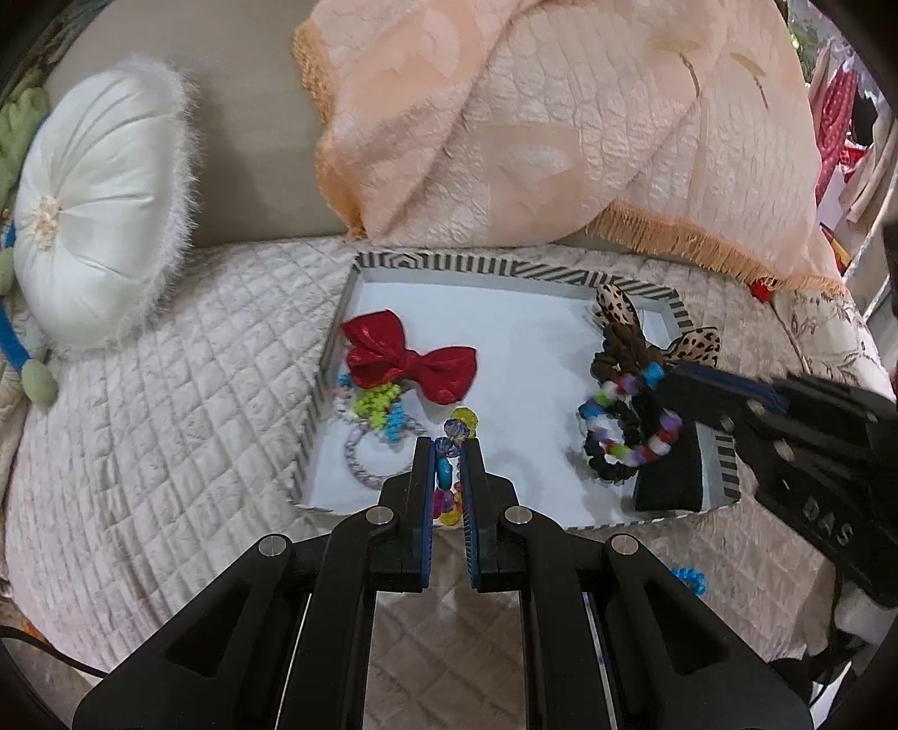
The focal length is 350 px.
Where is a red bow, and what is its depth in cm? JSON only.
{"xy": [379, 358], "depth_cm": 23.8}
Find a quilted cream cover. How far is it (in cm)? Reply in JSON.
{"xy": [160, 465], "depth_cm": 21.6}
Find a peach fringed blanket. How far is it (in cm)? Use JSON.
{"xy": [656, 125], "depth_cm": 23.3}
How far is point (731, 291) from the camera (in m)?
0.378
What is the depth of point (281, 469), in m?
0.228
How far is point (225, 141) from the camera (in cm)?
28.8
